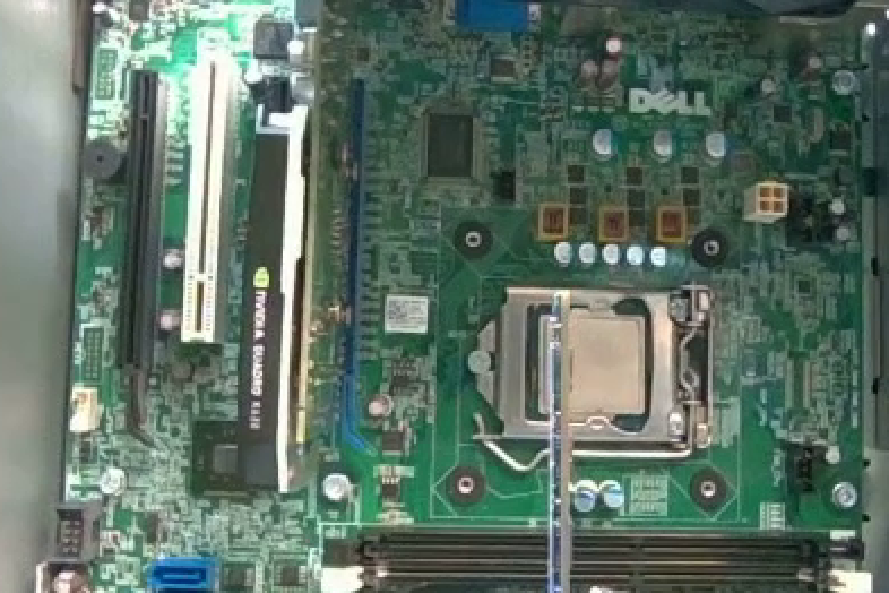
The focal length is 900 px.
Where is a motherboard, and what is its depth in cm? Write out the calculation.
Position in the image: (480, 161)
Opposite edges: (75, 326), (859, 338)
Size in the image = √((859 − 75)² + (338 − 326)²) = 784 px
True size ≈ 24.4 cm
Distance = focal length × true size ÷ size in the image = 900 × 24.4 ÷ 784 = 28.0 cm
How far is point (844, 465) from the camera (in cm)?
28.3
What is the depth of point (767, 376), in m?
0.283
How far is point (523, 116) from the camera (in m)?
0.284
